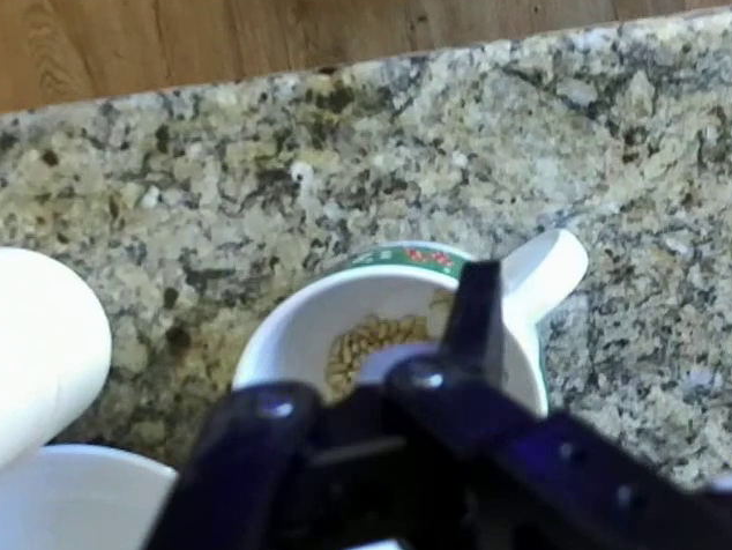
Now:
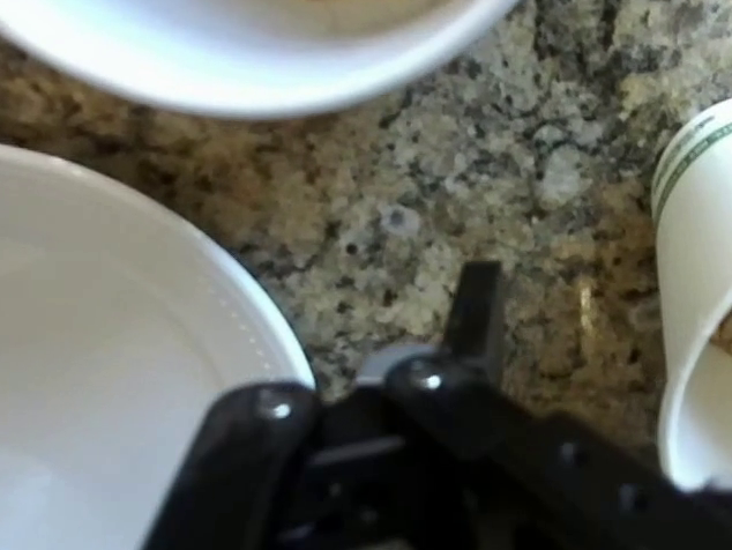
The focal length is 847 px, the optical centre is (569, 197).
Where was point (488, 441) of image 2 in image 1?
on the gripper
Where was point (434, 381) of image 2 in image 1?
on the gripper
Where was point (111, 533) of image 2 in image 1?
out of view
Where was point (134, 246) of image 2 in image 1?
hidden
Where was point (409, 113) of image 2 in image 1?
hidden
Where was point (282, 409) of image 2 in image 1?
on the gripper
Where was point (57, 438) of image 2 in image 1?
out of view
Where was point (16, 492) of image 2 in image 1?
out of view
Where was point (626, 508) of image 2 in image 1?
on the gripper
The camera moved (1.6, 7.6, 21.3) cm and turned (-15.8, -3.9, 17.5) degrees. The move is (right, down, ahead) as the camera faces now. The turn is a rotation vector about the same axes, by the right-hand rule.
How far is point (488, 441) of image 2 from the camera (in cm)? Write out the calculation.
Match in image 1: it moves with the camera, so can't triangulate
Estimated depth ≈ 9.4 cm
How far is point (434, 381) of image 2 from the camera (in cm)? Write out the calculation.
Match in image 1: it moves with the camera, so can't triangulate
Estimated depth ≈ 11.3 cm
